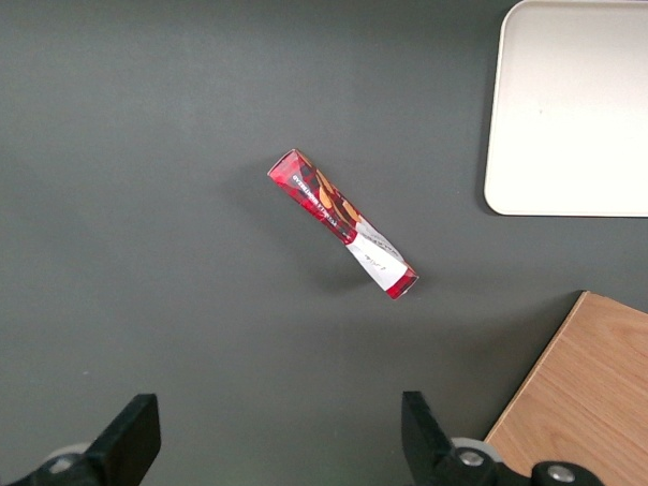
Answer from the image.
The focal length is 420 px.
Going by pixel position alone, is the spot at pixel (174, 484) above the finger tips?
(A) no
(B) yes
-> A
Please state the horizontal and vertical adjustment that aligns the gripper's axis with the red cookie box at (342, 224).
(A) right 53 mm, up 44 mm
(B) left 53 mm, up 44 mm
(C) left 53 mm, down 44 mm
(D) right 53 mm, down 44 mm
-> A
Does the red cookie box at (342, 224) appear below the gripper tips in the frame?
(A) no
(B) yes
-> A
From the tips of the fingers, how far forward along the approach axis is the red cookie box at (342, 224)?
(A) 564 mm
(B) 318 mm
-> B
